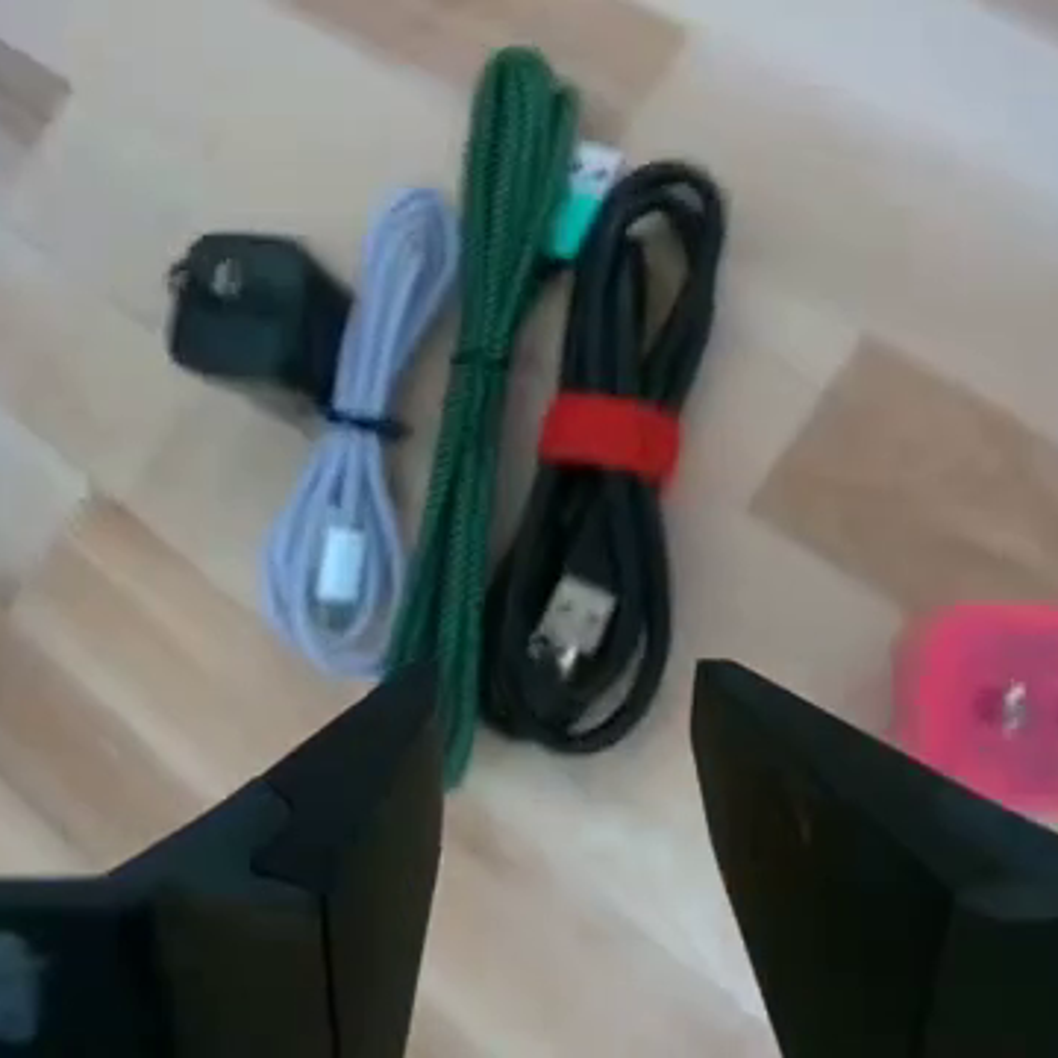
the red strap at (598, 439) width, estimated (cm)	1.5
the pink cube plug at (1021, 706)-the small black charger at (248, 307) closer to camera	pink cube plug
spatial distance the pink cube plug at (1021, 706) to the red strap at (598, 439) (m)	0.089
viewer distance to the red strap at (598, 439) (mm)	193
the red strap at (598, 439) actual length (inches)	1.1
